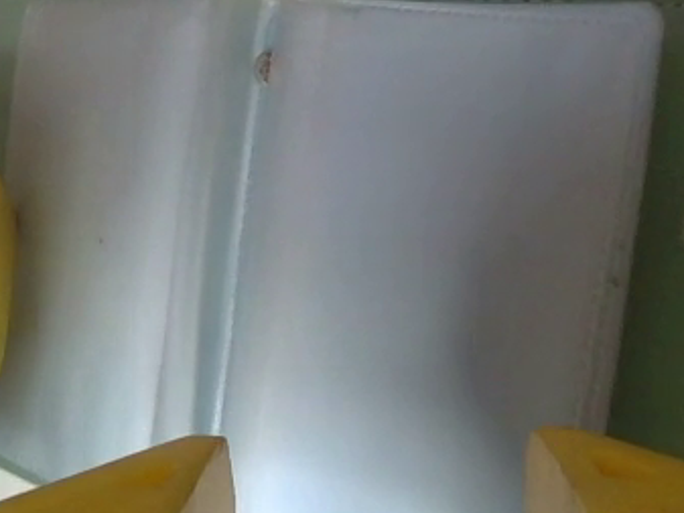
Need to know the nearer one: the spot at (498, 311) or the spot at (191, 163).

the spot at (498, 311)

Is the spot at (354, 215) in excess of 6 cm from the lens? Answer yes or no.

yes

Distance of the spot at (469, 402) from the lens?

12.0 cm

Which one is deeper in the image, the spot at (195, 23) or the spot at (644, 7)?

the spot at (195, 23)

What distance is the spot at (234, 380) from the camera at?

14.4 cm

Find the real distance, not the image one, between the spot at (644, 7) and the spot at (354, 215).

5.3 cm

